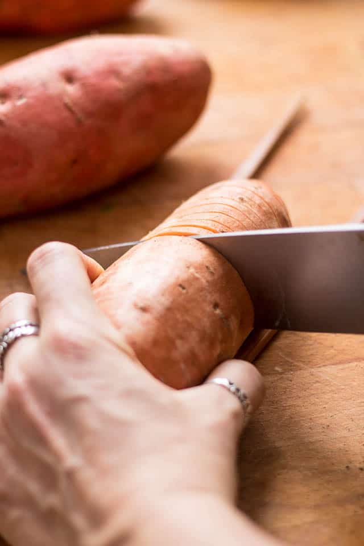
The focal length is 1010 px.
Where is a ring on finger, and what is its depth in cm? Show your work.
Position in the image: (235, 393)
Endpoints: (218, 377), (251, 411)
Size in pixels = √((251 − 218)² + (411 − 377)²) = 47 px
Physical size ≈ 1.9 cm
Depth = focal length × physical size ÷ size in pixels = 1010 × 1.9 ÷ 47 = 40.8 cm
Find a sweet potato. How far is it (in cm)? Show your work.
Position in the image: (188, 284)
Endpoints: (144, 364), (246, 180)
Size in pixels = √((246 − 144)² + (364 − 180)²) = 210 px
Physical size ≈ 9.1 cm
Depth = focal length × physical size ÷ size in pixels = 1010 × 9.1 ÷ 210 = 43.8 cm
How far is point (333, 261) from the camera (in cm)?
43.2
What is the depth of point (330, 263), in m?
0.43
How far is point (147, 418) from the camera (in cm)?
37.6
